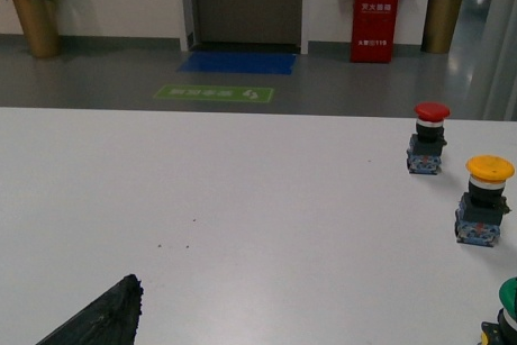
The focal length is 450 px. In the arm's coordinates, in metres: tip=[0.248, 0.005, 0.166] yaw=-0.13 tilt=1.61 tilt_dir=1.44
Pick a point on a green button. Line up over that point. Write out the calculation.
Green button: at (516, 344)
Where the gripper would land: below the image
Gap right in the image ~ 0.115 m
Gap up in the image ~ 0.097 m
Image right, in the arm's axes = (cos(yaw), sin(yaw)) = (cos(-0.13), sin(-0.13)) = (0.992, -0.130)
Image up, in the arm's axes = (-sin(yaw), cos(yaw)) = (0.130, 0.992)
Move = gap right * image right + gap up * image up = 0.115 * (0.992, -0.130) + 0.097 * (0.130, 0.992) = (0.127, 0.081) m
Target = tip + move = (0.248, 0.005) + (0.127, 0.081) = (0.375, 0.086) m
Length of the move = sqrt(0.127**2 + 0.081**2) = 0.151 m
Lined up already (within 0.02 m)? 0.151 >= 0.02, so no
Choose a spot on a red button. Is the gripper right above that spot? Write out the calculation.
Red button: at (428, 137)
Where the gripper would land: below the image
Gap right in the image ~ 0.145 m
Gap up in the image ~ 0.378 m
Image right, in the arm's axes = (cos(yaw), sin(yaw)) = (cos(-0.13), sin(-0.13)) = (0.992, -0.130)
Image up, in the arm's axes = (-sin(yaw), cos(yaw)) = (0.130, 0.992)
Move = gap right * image right + gap up * image up = 0.145 * (0.992, -0.130) + 0.378 * (0.130, 0.992) = (0.193, 0.356) m
Target = tip + move = (0.248, 0.005) + (0.193, 0.356) = (0.441, 0.361) m
Length of the move = sqrt(0.193**2 + 0.356**2) = 0.405 m
Lined up (within 0.02 m)? 0.405 >= 0.02, so no
